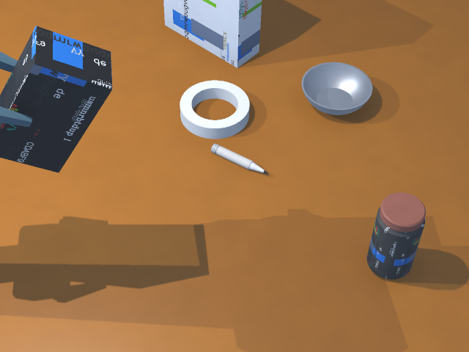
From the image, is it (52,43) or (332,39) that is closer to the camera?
(52,43)

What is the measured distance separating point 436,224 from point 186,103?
0.439 m

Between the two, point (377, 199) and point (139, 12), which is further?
point (139, 12)

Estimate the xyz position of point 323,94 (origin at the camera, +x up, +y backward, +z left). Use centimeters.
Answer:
(13.6, -137.8, -15.0)

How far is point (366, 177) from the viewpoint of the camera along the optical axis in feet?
4.139

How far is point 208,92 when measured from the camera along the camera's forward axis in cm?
136.1

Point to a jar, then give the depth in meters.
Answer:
[396, 235], 1.059 meters

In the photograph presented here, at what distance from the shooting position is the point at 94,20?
150.7 centimetres

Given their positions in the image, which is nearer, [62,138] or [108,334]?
[62,138]

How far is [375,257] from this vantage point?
111.5 cm

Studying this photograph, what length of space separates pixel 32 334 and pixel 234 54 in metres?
0.597

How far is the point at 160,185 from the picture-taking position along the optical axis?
1242mm

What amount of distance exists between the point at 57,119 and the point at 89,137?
361 millimetres

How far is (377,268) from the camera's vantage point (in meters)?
1.124

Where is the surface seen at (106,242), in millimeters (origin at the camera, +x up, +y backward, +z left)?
(-95, -1170, 183)

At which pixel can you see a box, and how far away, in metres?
[53,98], 0.922 metres

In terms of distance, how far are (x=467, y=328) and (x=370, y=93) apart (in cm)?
42.6

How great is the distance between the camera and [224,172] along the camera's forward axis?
1263 millimetres

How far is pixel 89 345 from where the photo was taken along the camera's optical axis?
41.70 inches
